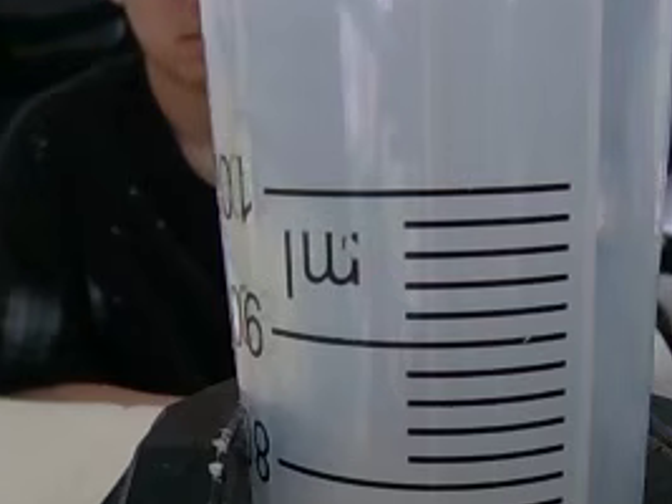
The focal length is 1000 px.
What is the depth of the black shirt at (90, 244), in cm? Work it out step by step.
Physical size ~ 28.5 cm
Edges: (90, 71), (90, 381)
Apparent size = 381 - 71 = 310 px
Distance = focal length * physical size / apparent size = 1000 * 28.5 / 310 = 91.9 cm
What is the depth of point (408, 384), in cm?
7.3
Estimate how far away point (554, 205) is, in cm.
7.1
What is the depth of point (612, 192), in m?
0.072
